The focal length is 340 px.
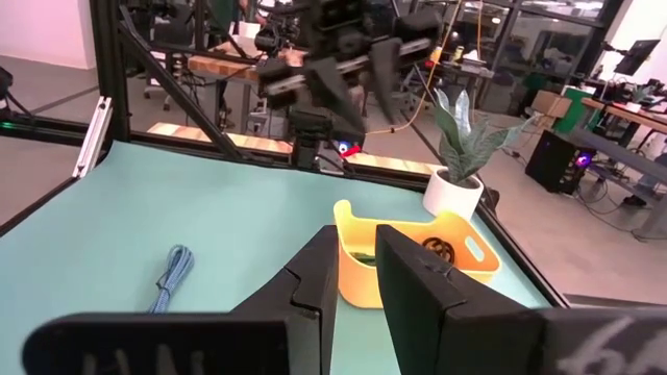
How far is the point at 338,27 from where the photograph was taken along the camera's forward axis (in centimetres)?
31.5

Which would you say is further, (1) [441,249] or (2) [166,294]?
(1) [441,249]

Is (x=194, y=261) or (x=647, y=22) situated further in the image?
(x=647, y=22)

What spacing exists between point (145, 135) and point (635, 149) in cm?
413.4

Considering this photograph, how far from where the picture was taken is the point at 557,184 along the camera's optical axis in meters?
3.04

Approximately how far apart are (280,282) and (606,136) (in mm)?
4210

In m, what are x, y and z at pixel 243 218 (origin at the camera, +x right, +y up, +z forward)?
(-0.137, -0.052, 0.529)

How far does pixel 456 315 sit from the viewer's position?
0.06 metres

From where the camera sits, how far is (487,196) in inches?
28.44

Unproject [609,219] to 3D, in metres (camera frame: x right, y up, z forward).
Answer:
(2.315, -0.290, 2.793)

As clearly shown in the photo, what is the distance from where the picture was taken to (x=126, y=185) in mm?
545

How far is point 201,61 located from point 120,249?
1.35 metres

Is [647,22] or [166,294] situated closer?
[166,294]

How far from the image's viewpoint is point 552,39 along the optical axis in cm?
449.1

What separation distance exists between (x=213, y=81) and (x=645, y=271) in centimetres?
288.1

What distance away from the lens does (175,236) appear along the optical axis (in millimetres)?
463

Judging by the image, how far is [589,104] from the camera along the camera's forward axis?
3.23 meters
